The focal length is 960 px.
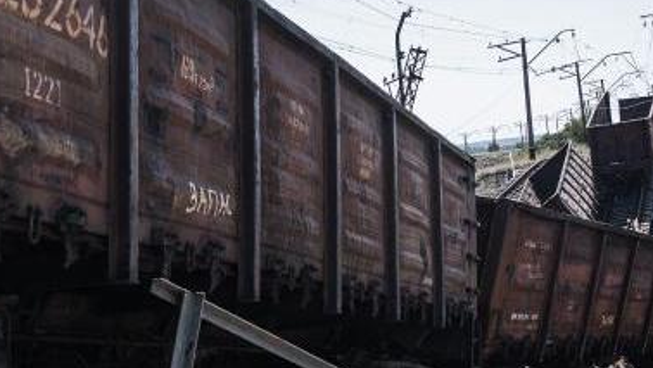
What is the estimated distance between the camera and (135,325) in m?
7.03

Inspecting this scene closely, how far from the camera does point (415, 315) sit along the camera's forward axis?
1015 cm

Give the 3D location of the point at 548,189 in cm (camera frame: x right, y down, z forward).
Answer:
(720, 18, 3119)

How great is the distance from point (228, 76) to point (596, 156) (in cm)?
3186

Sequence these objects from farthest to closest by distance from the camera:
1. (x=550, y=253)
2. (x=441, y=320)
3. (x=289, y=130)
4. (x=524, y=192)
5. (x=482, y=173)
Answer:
1. (x=482, y=173)
2. (x=524, y=192)
3. (x=550, y=253)
4. (x=441, y=320)
5. (x=289, y=130)

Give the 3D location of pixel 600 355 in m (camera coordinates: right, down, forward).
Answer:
(4.45, 2.77, 15.37)

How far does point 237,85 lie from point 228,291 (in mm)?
1498

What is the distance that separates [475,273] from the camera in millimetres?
12014

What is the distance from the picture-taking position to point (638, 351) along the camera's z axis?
55.6ft

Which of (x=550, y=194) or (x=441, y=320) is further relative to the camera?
(x=550, y=194)

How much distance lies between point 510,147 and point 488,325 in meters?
68.5

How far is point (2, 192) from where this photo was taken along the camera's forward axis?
443 cm

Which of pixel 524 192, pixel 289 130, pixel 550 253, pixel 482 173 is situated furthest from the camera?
pixel 482 173

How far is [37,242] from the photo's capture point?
15.5 ft

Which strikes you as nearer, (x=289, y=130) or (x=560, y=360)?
(x=289, y=130)

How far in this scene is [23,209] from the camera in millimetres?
4541

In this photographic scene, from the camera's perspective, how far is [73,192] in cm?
493

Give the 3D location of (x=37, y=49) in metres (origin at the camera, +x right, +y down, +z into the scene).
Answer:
(-1.41, -0.65, 4.78)

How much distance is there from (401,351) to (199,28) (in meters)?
5.81

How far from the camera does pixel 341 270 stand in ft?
26.4

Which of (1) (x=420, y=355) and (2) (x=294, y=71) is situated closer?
(2) (x=294, y=71)

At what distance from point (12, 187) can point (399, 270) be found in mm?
5567

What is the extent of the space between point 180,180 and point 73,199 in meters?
1.05
